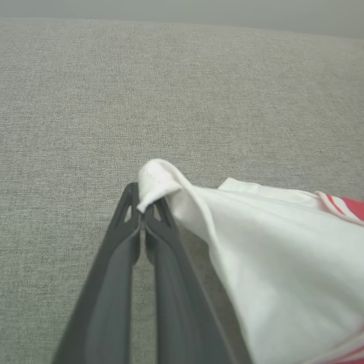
<question>Pixel (x=58, y=209) — depth? In mm, please.</question>
<answer>Close to 138mm.</answer>
<question>Which of these two is further from the camera: pixel (x=18, y=77), pixel (x=2, y=276)?</question>
<answer>Pixel (x=18, y=77), it's more distant.</answer>
<question>What's the distance to pixel (x=67, y=228) from the camera position? In mm, please.</question>
<answer>Roughly 134mm.</answer>
<question>How far does the camera sit from pixel (x=339, y=141)? In mm, please.</question>
<answer>Somewhere near 220mm.</answer>
